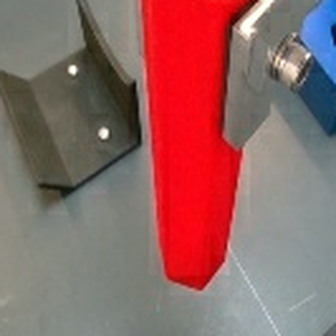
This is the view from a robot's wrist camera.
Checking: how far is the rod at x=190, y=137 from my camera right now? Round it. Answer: 14 centimeters
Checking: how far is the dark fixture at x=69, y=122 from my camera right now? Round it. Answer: 41 centimeters
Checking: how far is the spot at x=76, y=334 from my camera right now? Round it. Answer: 34 centimeters
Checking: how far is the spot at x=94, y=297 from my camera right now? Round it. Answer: 35 centimeters
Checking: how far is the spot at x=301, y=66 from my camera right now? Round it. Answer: 10 centimeters
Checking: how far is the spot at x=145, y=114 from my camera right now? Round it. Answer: 42 centimeters
